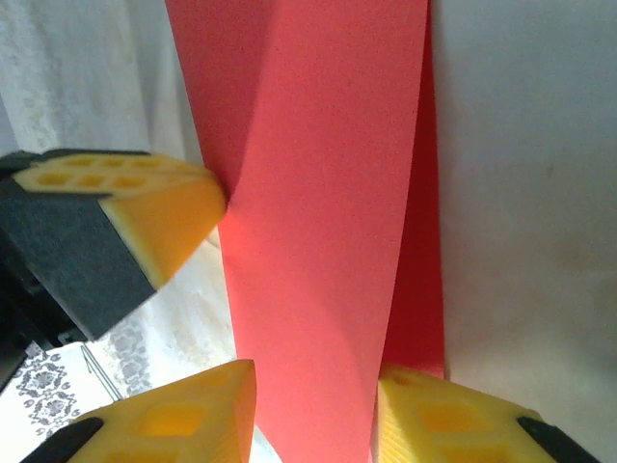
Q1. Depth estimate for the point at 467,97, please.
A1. Around 6.9 cm.

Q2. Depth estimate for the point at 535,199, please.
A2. Around 6.6 cm.

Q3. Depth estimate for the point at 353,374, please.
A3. Around 11.5 cm.

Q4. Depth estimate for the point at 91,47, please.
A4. Around 20.4 cm.

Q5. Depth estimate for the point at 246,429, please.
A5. Around 8.3 cm.

